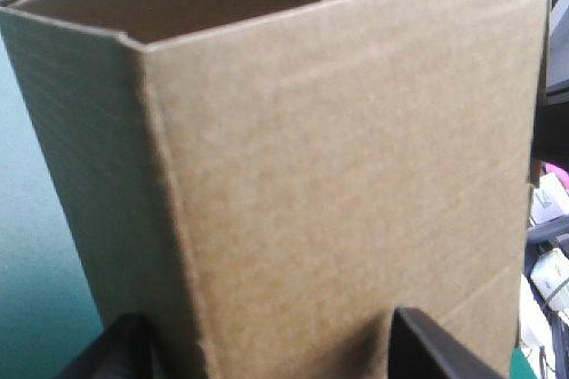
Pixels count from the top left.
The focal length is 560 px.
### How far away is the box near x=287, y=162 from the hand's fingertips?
1.8 in.

